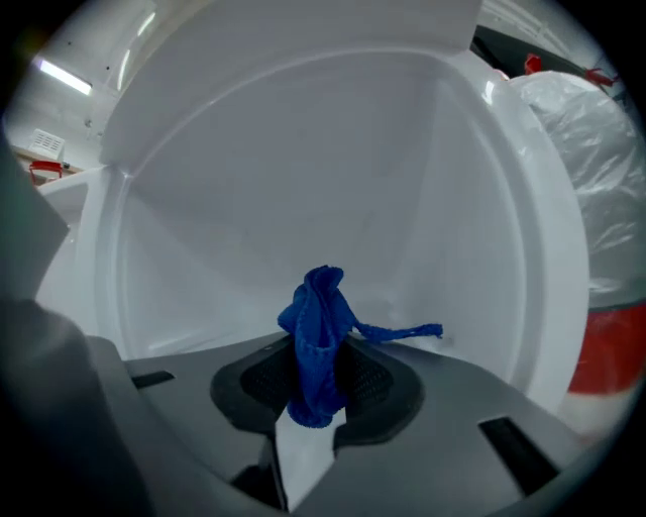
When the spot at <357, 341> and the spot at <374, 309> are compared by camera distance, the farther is the spot at <374, 309>.
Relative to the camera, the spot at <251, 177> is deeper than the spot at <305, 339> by 89 millimeters.
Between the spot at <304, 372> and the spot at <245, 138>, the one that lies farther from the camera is the spot at <245, 138>.
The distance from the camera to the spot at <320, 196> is 187 millimeters.
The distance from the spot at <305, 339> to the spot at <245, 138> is 216 millimeters.
